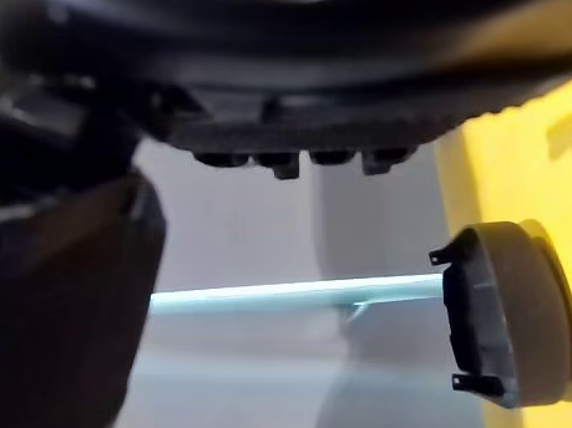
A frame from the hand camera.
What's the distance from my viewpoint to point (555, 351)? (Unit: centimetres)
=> approx. 21.3 cm
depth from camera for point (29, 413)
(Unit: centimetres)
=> approx. 5.4 cm
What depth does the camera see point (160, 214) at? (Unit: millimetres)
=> approx. 75 mm
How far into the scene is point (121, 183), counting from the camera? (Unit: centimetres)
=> approx. 6.2 cm
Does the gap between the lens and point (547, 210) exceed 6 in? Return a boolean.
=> true
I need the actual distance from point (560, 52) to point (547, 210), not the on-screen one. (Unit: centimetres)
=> approx. 24.0 cm
